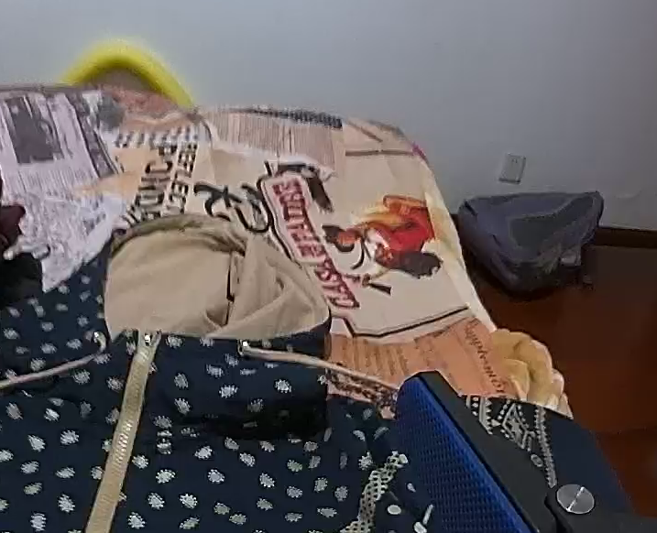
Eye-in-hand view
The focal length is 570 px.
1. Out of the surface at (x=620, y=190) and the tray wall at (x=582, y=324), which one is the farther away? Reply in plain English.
No tray wall in view, so I can't say.
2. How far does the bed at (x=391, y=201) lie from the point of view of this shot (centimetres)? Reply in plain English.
The depth at the bed at (x=391, y=201) is 81 centimeters.
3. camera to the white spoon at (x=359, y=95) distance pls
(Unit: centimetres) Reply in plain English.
No white spoon in view, so I can't say.
